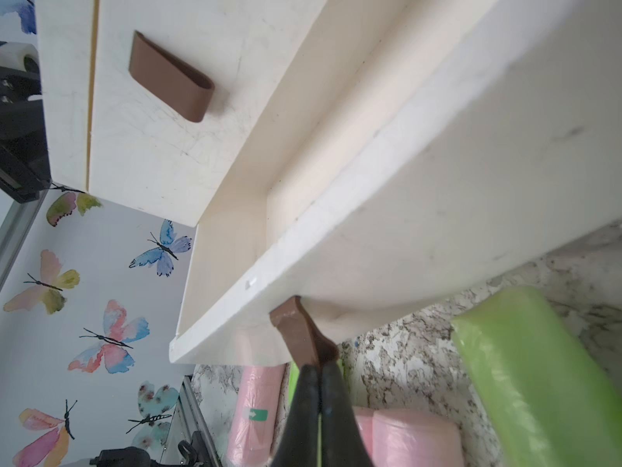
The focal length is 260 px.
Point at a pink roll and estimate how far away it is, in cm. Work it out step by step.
Pixel: (252, 430)
Edge pixels: (235, 411), (275, 417)
Span in pixels = sqrt((275 - 235)**2 + (417 - 411)**2) = 40 px
Physical span ~ 4.5 cm
Depth = focal length * physical span / span in pixels = 260 * 4.5 / 40 = 29.2 cm
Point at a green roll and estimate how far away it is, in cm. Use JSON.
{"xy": [563, 420], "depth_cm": 9.8}
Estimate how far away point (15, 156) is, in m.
0.198
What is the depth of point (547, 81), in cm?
3.8
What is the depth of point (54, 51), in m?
0.119
